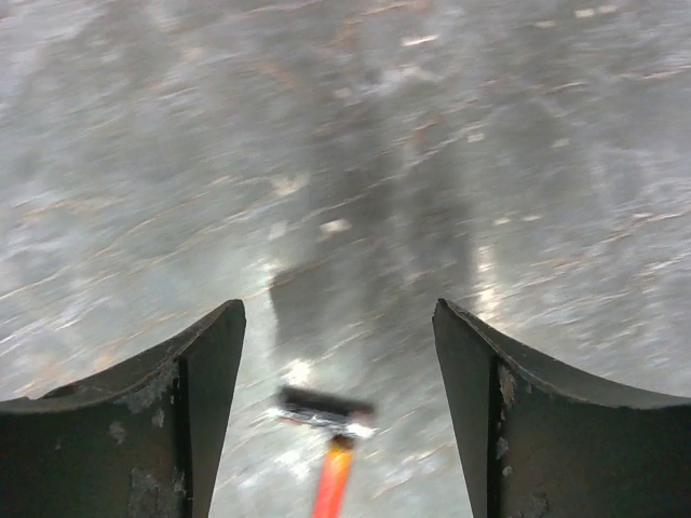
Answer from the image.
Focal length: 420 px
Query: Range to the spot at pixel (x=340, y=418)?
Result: 17.9cm
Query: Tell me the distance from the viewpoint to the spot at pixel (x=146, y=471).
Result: 7.7cm
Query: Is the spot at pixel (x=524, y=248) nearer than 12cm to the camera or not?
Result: No
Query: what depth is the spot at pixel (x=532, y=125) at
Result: 15.5cm
